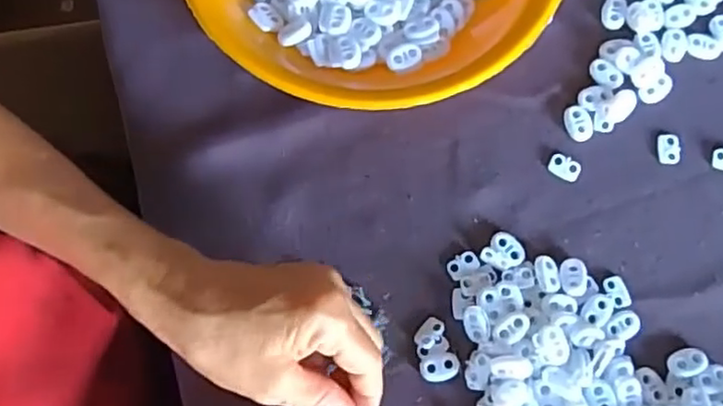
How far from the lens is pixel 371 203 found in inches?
15.89

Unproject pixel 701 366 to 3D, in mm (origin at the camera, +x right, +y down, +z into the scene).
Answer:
(194, 93, 373)

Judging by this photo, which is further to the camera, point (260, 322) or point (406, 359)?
point (406, 359)

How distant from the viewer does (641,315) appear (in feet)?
1.256

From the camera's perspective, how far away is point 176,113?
411 millimetres

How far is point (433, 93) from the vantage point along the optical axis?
14.89 inches

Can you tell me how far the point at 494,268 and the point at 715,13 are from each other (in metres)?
0.230

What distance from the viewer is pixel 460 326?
38.1cm

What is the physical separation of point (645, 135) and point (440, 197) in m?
0.137

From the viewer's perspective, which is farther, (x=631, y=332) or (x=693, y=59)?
(x=693, y=59)

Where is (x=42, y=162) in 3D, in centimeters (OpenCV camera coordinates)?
(-15.7, -2.0, 32.3)

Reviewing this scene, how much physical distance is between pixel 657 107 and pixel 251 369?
298 mm

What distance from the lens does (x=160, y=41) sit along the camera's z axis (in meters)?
0.426

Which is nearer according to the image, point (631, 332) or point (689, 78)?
point (631, 332)

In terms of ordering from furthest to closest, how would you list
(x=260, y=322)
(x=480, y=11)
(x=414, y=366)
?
(x=480, y=11) → (x=414, y=366) → (x=260, y=322)

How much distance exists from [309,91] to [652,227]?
0.224m

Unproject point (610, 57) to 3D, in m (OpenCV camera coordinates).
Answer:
(0.159, -0.093, 0.418)

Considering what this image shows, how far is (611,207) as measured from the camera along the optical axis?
402 millimetres

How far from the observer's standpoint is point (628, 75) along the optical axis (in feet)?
1.365

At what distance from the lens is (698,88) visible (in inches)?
16.52

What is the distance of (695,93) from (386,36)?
202 mm

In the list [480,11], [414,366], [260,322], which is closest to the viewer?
[260,322]

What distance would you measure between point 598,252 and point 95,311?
0.295 m
